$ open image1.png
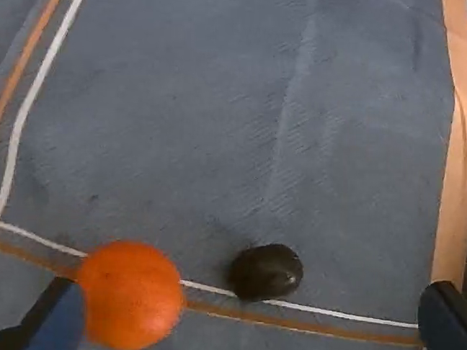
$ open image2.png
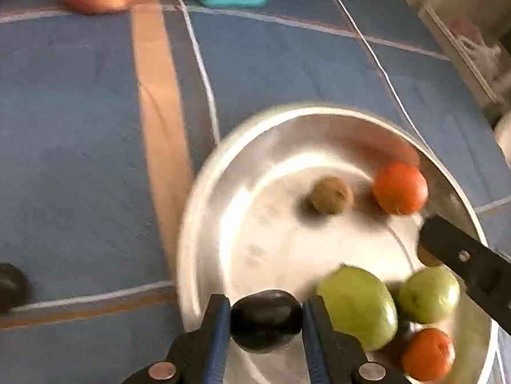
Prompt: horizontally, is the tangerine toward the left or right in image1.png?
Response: left

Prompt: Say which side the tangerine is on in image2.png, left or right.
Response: right

